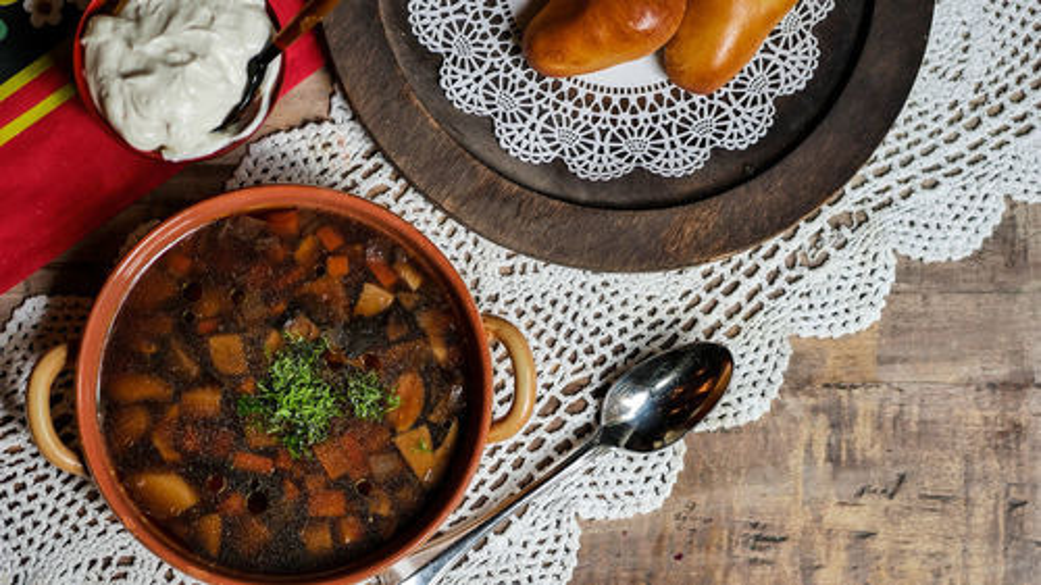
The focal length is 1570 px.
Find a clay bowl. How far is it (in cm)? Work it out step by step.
Position in the image: (261, 202)
Edge pixels: (28, 398), (531, 373)
Size in the image = √((531 - 28)² + (398 - 373)²) = 504 px
Real size ≈ 20.3 cm
Distance from the camera = focal length × real size / size in the image = 1570 × 20.3 / 504 = 63.2 cm
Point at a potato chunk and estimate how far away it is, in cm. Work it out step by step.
Position in the image: (163, 494)
Edge pixels: (130, 481), (196, 502)
Size in the image = √((196 - 130)² + (502 - 481)²) = 69 px
Real size ≈ 2.8 cm
Distance from the camera = focal length × real size / size in the image = 1570 × 2.8 / 69 = 63.7 cm
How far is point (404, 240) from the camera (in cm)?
64.1
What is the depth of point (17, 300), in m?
0.672
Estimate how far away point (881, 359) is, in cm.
71.6
